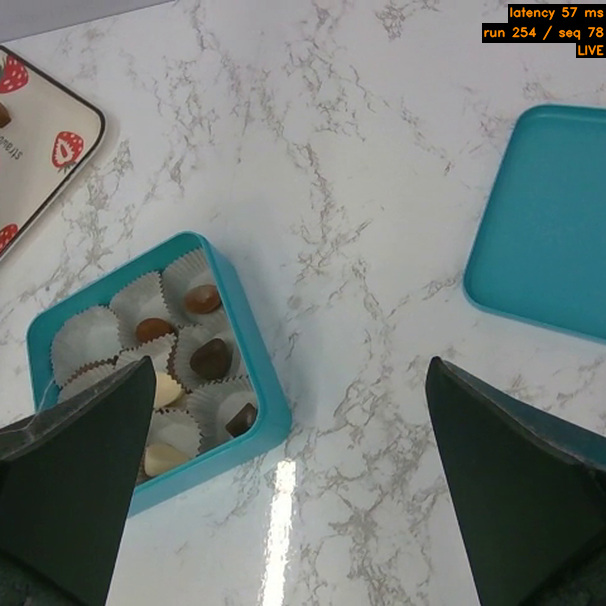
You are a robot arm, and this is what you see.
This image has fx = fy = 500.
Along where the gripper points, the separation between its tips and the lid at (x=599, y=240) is 185 millimeters.
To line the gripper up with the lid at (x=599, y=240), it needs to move 227 millimeters to the right.
